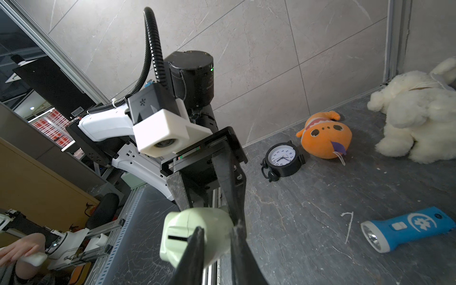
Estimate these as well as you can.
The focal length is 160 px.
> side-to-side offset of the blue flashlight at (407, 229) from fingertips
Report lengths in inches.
Roughly 12.5 inches right.
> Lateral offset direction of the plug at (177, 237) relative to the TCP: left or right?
Left, no doubt.
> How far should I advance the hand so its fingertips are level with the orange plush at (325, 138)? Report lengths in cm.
31.5 centimeters or so.
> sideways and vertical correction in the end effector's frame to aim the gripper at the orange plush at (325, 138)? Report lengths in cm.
Go 27.3 centimeters right and 8.8 centimeters down.
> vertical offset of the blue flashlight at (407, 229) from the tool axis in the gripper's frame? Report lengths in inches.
Shift 6.2 inches down.
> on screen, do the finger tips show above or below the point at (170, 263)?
In the shot, the finger tips are above the point at (170, 263).
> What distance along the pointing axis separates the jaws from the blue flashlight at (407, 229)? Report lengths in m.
Approximately 0.122 meters.
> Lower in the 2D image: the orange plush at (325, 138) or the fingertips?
In the 2D image, the fingertips appear lower than the orange plush at (325, 138).
